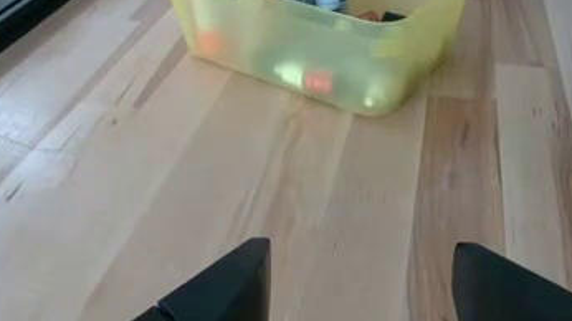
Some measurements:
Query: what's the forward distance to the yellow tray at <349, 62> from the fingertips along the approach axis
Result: 22.6 cm
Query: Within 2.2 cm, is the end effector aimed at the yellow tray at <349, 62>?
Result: yep
